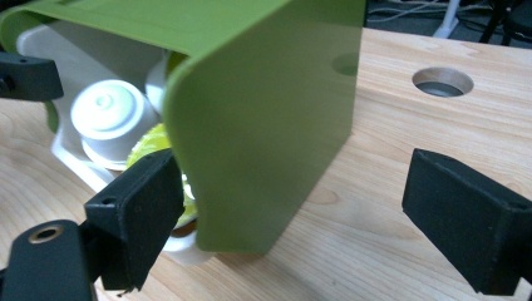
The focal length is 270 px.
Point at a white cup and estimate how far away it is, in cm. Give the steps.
Pixel: (113, 116)
Opposite edges: (87, 152), (133, 86)
Size in pixels = sqrt((133 - 87)^2 + (152 - 86)^2) = 80 px
Physical size: about 4.6 cm
Distance from the camera = focal length * physical size / size in pixels = 270 * 4.6 / 80 = 15.5 cm
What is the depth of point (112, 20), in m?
0.105
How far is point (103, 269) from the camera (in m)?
0.062
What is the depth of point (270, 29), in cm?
9.0
